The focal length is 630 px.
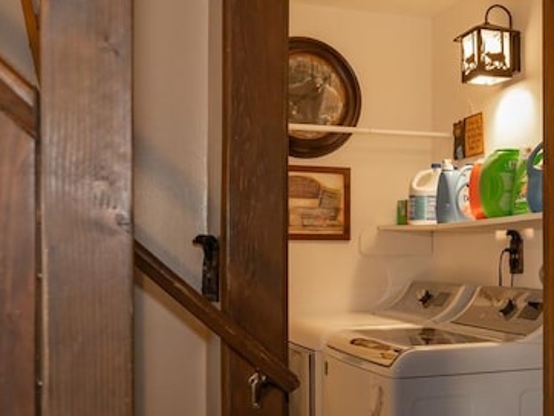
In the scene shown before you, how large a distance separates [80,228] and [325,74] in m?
2.73

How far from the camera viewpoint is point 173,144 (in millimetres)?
1633

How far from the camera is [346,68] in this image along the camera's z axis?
129 inches

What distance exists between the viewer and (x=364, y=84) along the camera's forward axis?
3322 millimetres

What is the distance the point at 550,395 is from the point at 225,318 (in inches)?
42.5

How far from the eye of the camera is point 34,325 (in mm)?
628

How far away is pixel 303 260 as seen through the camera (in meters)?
3.16

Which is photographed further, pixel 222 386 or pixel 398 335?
pixel 398 335

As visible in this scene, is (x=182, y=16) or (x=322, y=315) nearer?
(x=182, y=16)

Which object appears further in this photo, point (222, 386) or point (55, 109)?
point (222, 386)

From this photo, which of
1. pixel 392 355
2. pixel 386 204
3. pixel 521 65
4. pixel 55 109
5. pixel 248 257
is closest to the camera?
pixel 55 109

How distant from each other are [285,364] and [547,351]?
89 cm

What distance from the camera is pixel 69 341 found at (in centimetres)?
62

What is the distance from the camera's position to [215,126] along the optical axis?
1576 millimetres

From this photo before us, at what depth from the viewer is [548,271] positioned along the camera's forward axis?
6.04 ft

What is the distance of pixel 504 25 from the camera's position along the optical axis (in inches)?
114

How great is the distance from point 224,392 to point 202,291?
273mm

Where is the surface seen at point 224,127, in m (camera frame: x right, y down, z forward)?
(-0.12, -0.18, 1.47)

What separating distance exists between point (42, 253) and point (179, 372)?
3.43 ft

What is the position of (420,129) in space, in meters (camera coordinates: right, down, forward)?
(0.78, -0.42, 3.41)

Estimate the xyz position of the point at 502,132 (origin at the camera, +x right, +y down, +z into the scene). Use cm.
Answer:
(103, -34, 285)

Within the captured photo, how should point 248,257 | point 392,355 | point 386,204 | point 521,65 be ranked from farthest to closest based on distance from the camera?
point 386,204 > point 521,65 > point 392,355 > point 248,257

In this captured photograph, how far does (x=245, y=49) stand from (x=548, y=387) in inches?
51.3
